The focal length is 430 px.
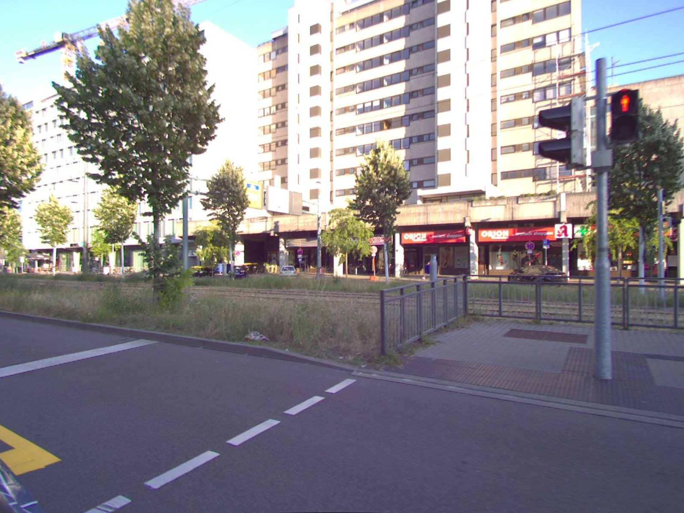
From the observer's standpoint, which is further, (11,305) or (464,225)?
(464,225)

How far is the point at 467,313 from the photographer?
30.0 ft

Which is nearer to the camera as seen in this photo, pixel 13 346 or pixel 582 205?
pixel 13 346

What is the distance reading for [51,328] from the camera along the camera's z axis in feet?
29.4

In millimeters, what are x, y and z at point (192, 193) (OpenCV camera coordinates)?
(-3673, -1506, 10382)

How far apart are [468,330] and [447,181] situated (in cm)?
4229

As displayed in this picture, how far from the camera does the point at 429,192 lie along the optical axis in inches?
1765

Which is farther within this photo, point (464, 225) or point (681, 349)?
point (464, 225)

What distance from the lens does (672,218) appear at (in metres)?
13.5

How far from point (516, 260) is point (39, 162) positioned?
126 ft

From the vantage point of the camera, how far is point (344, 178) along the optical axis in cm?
5824

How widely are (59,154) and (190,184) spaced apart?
82297 mm

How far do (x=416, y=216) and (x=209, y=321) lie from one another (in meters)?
31.7

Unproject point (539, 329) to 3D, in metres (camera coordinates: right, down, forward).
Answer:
(3.69, 1.34, 8.08)

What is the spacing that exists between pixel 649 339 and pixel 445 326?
3.25 meters

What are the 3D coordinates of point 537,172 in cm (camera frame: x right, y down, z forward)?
(2153, -905, 4746)

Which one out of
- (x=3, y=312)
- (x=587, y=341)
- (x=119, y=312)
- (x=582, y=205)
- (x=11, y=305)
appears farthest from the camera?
(x=582, y=205)

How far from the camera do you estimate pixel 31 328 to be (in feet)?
29.3

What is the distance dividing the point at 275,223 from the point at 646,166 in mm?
37335

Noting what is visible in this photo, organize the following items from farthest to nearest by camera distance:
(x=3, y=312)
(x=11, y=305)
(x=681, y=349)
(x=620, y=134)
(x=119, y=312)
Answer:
(x=11, y=305)
(x=3, y=312)
(x=119, y=312)
(x=681, y=349)
(x=620, y=134)

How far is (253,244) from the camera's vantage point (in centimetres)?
6562

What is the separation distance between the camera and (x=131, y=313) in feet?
32.7

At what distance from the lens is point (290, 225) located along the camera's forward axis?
46.4 meters
